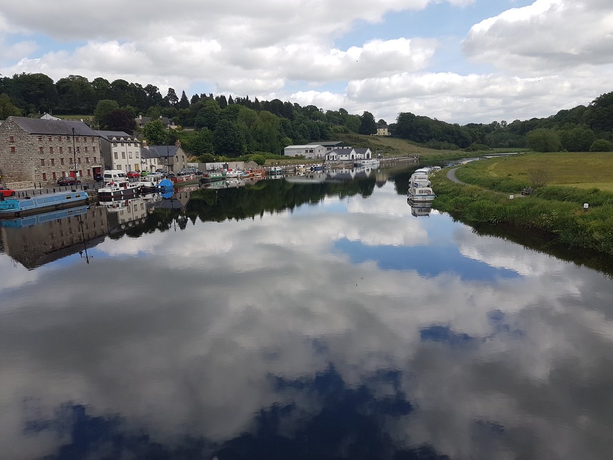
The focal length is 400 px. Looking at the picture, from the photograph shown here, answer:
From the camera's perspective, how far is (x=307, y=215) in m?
36.3

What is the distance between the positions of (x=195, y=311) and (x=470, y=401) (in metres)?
10.1

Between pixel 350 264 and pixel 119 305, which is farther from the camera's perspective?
pixel 350 264

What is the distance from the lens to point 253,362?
39.1 ft

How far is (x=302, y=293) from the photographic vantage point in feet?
56.5

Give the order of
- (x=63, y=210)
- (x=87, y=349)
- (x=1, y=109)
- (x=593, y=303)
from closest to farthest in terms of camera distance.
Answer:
(x=87, y=349), (x=593, y=303), (x=63, y=210), (x=1, y=109)

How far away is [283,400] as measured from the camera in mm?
10227

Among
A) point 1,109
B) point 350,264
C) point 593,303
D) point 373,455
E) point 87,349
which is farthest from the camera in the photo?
point 1,109

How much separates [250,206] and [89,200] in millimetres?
16528

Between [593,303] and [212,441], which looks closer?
[212,441]

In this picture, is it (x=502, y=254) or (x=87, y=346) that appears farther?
(x=502, y=254)

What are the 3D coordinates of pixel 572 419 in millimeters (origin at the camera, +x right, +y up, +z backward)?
(6360, -4534, -9531)

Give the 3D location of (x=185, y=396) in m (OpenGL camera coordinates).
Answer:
(-3.15, -4.33, -10.36)

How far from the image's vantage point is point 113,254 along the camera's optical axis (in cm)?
2361

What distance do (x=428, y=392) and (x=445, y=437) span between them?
1.55 m

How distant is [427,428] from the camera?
9.25m

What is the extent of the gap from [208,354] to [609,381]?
11.4 m

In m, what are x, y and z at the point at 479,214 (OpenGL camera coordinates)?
(13.86, 1.28, -31.97)

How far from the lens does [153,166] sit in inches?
2665

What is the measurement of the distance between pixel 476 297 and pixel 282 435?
1102cm

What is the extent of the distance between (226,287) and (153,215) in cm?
2130

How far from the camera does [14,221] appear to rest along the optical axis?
30.9m

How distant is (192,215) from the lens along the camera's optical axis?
3684 cm
